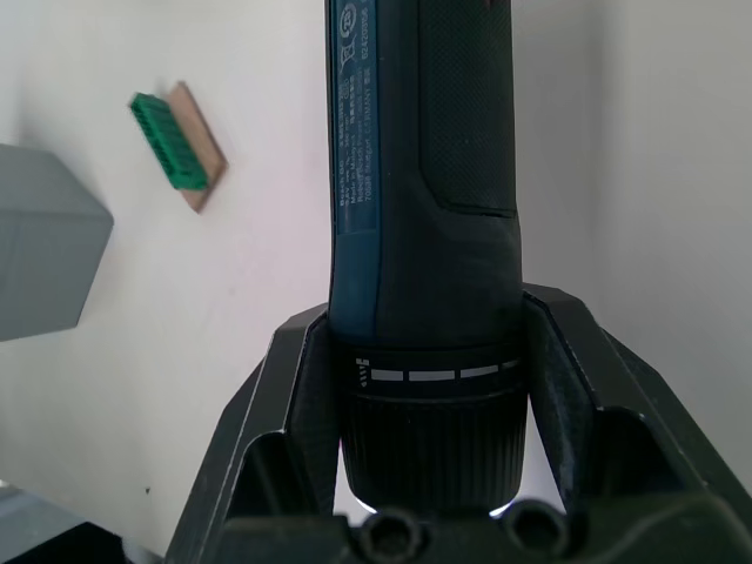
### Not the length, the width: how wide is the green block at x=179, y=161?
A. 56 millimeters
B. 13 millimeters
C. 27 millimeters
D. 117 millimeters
B

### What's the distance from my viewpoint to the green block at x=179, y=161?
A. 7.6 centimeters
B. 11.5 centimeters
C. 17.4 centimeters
C

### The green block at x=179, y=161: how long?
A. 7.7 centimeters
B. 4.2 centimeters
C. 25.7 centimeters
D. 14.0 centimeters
B

